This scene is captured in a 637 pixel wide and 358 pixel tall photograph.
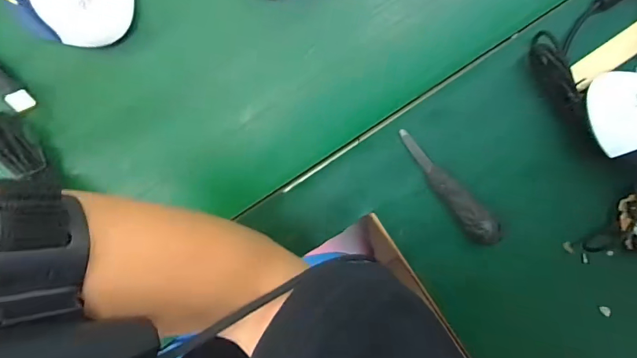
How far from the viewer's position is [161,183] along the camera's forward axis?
307 millimetres

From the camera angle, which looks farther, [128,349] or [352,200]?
[352,200]

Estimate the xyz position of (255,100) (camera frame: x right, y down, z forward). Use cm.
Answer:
(-4.8, -6.2, 31.1)

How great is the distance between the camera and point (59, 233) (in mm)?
161

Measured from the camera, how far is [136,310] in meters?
0.186

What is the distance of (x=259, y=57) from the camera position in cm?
30.5

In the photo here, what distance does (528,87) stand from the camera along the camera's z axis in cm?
26.3

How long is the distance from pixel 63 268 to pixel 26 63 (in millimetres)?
200

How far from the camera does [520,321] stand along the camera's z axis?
32.1 centimetres

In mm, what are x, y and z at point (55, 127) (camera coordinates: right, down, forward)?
(-185, -37, 297)

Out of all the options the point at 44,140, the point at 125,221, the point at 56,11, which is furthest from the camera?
the point at 44,140

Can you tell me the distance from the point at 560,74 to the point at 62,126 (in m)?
0.348

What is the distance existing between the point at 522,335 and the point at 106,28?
1.294 feet

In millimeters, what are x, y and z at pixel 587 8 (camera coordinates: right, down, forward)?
(189, -120, 252)

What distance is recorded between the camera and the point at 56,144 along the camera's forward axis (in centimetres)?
29.9

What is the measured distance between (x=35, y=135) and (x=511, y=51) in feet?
1.132

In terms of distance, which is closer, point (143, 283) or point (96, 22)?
point (143, 283)

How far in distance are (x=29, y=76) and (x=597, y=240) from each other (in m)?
0.438

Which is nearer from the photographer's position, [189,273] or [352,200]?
[189,273]

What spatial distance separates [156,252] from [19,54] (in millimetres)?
203

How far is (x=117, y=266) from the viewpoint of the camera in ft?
0.589

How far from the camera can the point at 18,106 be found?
287 mm

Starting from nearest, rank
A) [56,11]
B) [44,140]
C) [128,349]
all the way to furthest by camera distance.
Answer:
[128,349] < [56,11] < [44,140]
